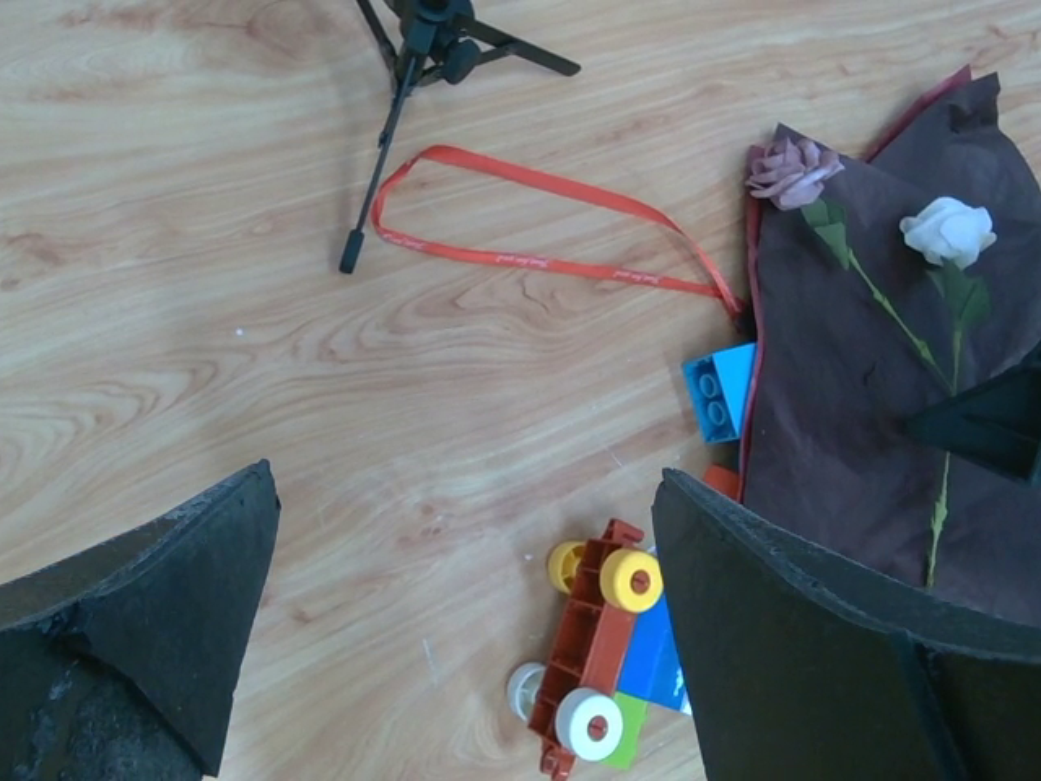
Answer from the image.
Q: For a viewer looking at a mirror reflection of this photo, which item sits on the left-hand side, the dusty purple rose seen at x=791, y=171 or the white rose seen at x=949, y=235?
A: the white rose
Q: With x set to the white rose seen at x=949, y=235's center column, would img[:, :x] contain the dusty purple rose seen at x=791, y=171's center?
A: yes
